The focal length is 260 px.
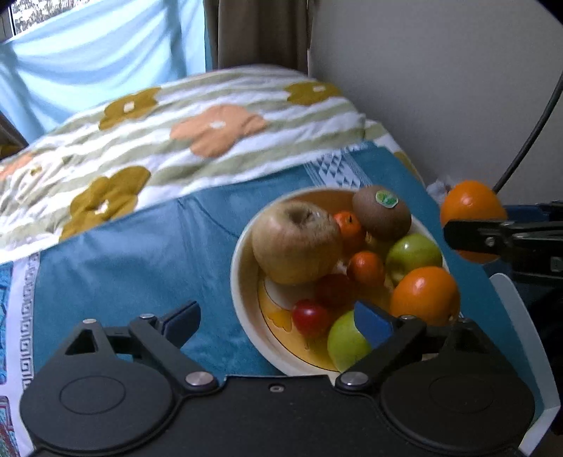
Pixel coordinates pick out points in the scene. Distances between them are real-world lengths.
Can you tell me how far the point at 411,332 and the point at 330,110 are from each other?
84.4cm

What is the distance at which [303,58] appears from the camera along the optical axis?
117.2 centimetres

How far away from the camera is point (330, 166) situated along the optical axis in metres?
0.35

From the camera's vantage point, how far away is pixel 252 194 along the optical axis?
0.32 metres

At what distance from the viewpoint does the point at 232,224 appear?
28.9 centimetres

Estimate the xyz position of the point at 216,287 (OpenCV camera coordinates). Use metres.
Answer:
(-0.058, 0.042, 0.245)

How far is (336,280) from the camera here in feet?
0.72

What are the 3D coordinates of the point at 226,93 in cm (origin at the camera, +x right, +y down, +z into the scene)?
(-19.2, -57.2, 87.0)

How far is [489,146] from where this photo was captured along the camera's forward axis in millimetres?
543

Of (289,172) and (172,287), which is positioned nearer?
(172,287)

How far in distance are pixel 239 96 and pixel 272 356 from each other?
3.074 feet

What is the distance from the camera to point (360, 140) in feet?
2.28

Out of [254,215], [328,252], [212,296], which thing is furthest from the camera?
[254,215]

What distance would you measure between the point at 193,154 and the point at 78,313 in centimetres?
55.5

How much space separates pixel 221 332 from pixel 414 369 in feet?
0.61

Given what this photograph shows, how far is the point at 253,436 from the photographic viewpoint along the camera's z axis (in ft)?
0.14

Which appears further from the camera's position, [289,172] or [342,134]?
[342,134]

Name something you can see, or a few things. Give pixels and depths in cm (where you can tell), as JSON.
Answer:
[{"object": "brown apple", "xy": [295, 242], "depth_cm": 19.8}, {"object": "teal cloth", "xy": [140, 260], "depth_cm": 26.0}, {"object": "cream bowl", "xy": [246, 246], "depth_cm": 23.4}, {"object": "wall", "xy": [440, 88], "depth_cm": 61.5}, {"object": "small red tomato", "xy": [309, 318], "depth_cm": 20.3}, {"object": "black cable", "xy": [527, 140]}]
